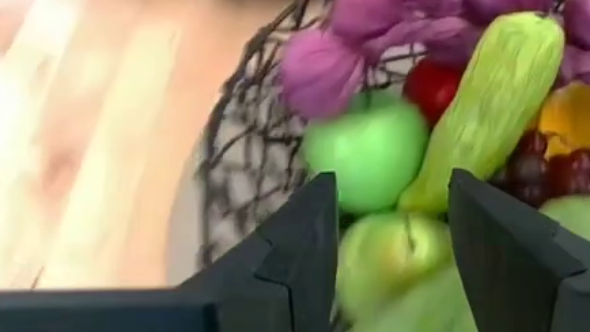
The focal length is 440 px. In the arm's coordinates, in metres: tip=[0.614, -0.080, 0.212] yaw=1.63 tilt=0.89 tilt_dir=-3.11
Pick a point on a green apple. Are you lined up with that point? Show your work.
Green apple: pixel (386, 260)
Where the gripper would land if it went straight down: (365, 289)
Gap right in the image ≈ 0.010 m
Gap up in the image ≈ 0.011 m
Image right, in the arm's axes = (cos(yaw), sin(yaw)) = (cos(1.63), sin(1.63)) = (-0.059, 0.998)
Image up, in the arm's axes = (-sin(yaw), cos(yaw)) = (-0.998, -0.059)
Move = gap right * image right + gap up * image up = 0.010 * (-0.059, 0.998) + 0.011 * (-0.998, -0.059) = (-0.012, 0.009) m
Target = tip + move = (0.614, -0.080) + (-0.012, 0.009) = (0.602, -0.071) m
Length of the move = sqrt((-0.012)^2 + 0.009^2) = 0.015 m
Lined up (within 0.02 m)? 0.015 < 0.02, so yes
